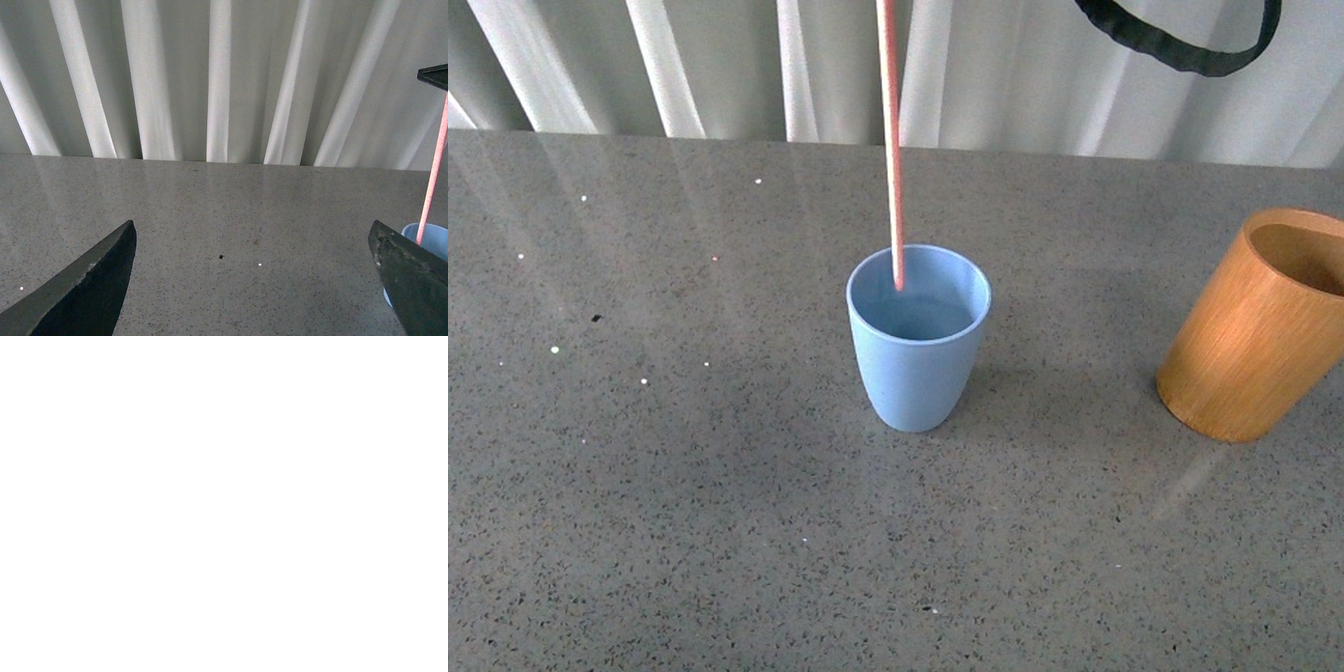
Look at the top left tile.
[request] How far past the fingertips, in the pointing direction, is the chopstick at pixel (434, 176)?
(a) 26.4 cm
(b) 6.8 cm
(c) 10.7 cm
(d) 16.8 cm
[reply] (d) 16.8 cm
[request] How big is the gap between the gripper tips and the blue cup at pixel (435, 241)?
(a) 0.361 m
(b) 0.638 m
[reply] (a) 0.361 m
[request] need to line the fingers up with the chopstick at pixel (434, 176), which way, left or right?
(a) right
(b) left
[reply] (a) right
